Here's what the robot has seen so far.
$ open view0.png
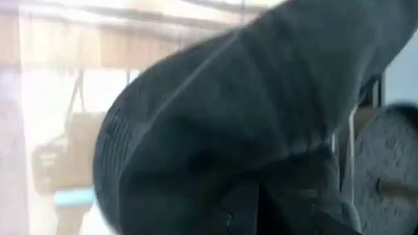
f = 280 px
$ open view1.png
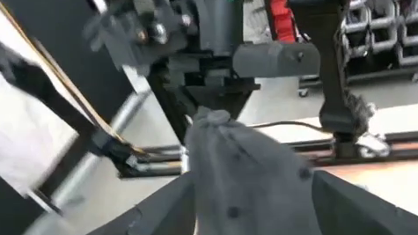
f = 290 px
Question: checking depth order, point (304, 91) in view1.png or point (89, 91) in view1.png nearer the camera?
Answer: Point (304, 91) in view1.png

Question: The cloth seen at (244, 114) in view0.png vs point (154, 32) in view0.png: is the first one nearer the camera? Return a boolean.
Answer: True

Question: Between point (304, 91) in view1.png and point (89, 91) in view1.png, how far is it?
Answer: Around 2006 mm

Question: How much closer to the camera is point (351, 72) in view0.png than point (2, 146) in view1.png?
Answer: 1877 mm

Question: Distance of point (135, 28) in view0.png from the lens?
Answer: Around 213 mm

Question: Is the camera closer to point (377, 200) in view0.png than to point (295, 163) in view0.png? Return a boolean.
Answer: False

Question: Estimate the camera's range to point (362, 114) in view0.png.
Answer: Around 180 mm

